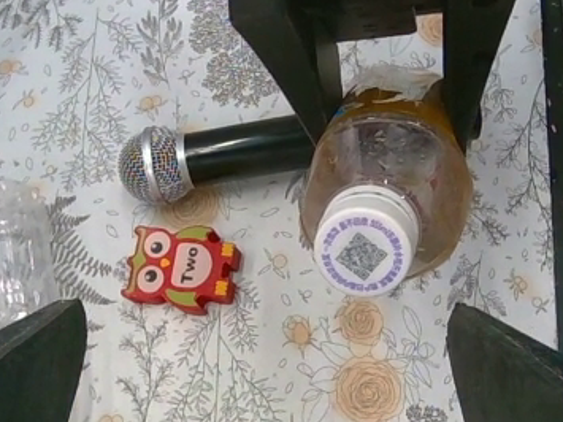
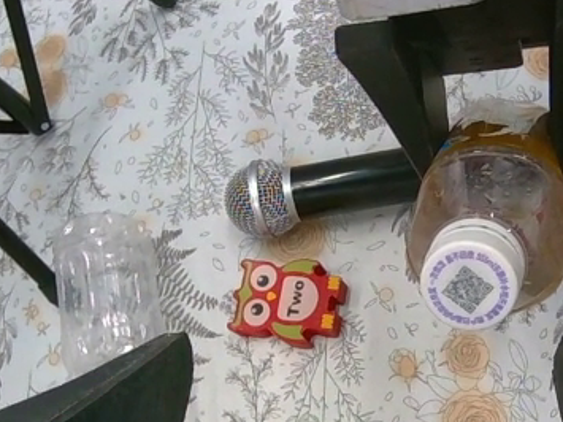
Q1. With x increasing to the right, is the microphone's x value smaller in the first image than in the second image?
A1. Yes.

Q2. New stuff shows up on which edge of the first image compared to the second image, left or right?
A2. Right.

